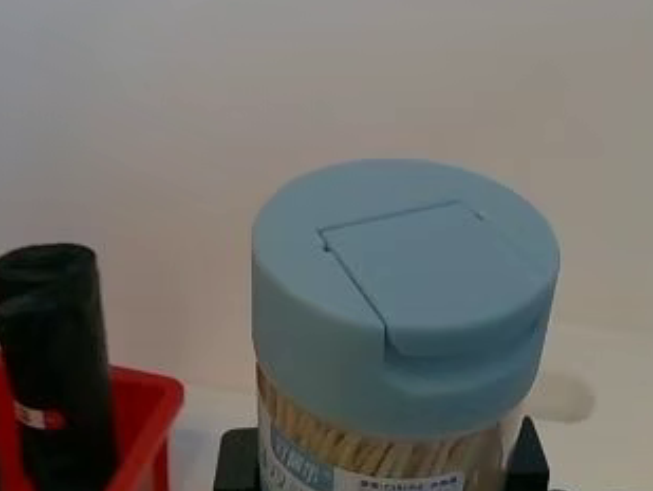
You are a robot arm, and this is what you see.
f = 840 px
> Depth to the cotton swab tub seen at column 398, row 382, please.
About 0.104m.
> How far does the camera sit from pixel column 174, row 437?
About 0.532m.
> Which one is closer up, pixel column 569, row 202 or pixel column 440, row 428?
Pixel column 440, row 428.
> Measure the straight-line distance from pixel column 588, row 24 to the cotton swab tub seen at column 398, row 382.
About 0.369m.
> Which would the camera see as farther away: pixel column 577, row 178 or pixel column 512, row 303?
Pixel column 577, row 178.
> Camera-to-pixel column 569, row 37 range?
About 0.429m.
> I'd like the distance from the camera to pixel column 588, row 24.
About 0.424m.
> What's the length of the vector from pixel column 512, row 303 to pixel column 569, row 37?
About 0.360m.
